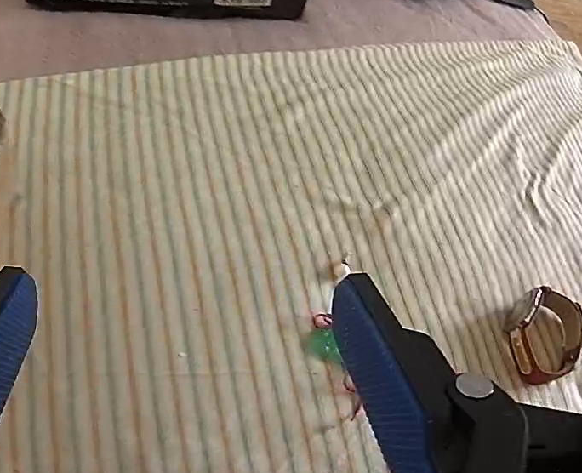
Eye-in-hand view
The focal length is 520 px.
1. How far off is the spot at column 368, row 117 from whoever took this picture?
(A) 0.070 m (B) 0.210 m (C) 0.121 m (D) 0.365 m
(D)
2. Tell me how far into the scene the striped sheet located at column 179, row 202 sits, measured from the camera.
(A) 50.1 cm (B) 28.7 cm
(B)
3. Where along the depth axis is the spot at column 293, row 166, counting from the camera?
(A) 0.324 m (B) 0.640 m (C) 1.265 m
(A)
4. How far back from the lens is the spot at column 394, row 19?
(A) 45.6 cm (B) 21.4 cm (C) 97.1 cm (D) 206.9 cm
(A)
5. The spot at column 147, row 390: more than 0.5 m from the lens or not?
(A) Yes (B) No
(B)
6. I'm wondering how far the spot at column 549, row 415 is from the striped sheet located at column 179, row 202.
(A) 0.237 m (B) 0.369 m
(A)
